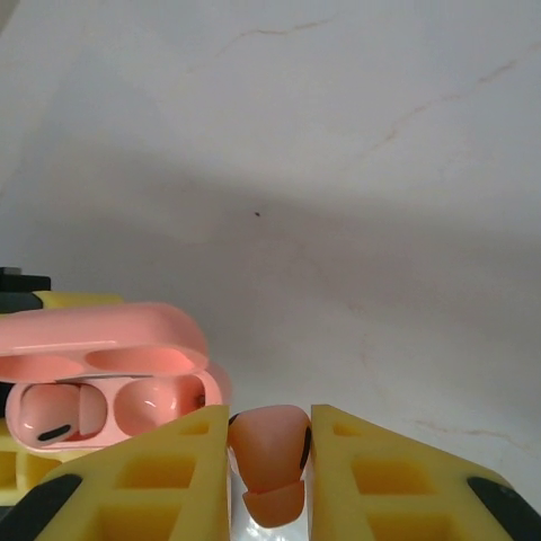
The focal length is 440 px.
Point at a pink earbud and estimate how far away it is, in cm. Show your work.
Pixel: (59, 411)
Opposite edges: (19, 414), (106, 414)
Apparent span = 106 - 19 = 87 px
Physical span ~ 2.3 cm
Depth = focal length * physical span / apparent span = 440 * 2.3 / 87 = 11.6 cm
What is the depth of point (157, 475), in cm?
7.2
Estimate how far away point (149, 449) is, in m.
0.071
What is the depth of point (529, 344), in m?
0.183
